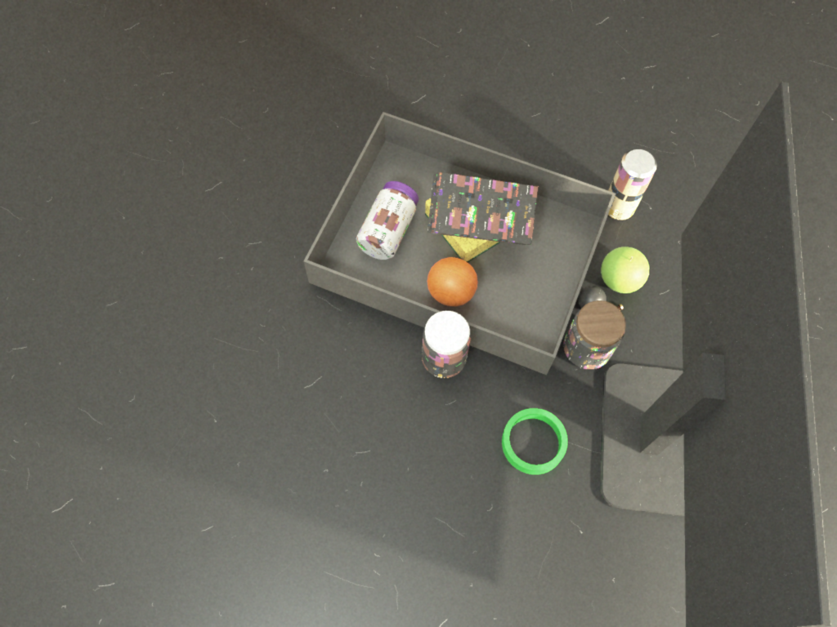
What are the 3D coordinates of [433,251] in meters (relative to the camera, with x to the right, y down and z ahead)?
(0.025, -0.101, 1.298)

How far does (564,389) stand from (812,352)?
396mm

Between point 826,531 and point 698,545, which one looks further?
point 826,531

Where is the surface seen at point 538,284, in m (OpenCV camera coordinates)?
(0.191, -0.046, 1.277)

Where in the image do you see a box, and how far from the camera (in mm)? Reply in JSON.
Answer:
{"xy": [482, 209], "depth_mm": 1219}

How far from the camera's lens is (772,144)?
869 mm

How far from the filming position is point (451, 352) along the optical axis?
111.7 centimetres

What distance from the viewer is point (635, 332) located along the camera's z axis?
1.249 m

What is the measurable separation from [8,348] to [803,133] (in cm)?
136.6

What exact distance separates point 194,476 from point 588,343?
1.953 feet

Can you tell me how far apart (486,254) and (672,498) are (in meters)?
0.466

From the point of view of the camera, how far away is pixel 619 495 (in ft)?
3.734

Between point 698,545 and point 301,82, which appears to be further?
point 301,82

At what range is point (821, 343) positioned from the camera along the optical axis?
1247mm

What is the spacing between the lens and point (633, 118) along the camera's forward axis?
4.632 ft

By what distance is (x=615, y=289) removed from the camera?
124.6 centimetres

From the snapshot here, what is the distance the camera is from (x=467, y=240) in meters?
1.260

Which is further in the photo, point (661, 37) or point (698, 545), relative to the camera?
point (661, 37)
